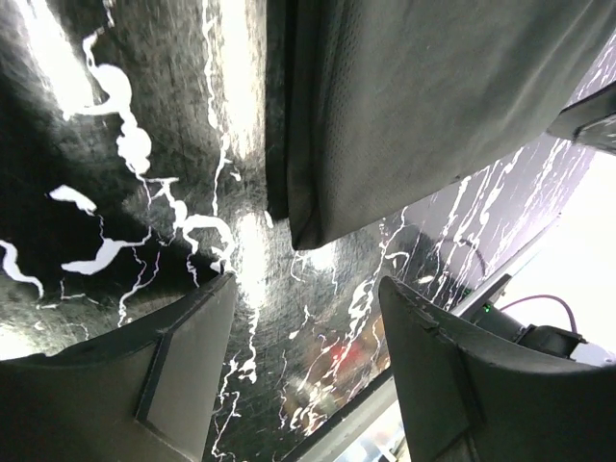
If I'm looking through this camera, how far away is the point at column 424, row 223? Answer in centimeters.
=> 26.1 centimeters
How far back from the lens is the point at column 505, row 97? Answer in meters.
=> 0.182 meters
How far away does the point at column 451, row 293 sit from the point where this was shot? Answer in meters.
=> 0.434 meters
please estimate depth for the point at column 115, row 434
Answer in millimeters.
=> 66 millimeters
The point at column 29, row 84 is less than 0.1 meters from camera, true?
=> yes
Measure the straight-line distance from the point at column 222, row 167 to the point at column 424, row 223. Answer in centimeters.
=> 17.8 centimeters
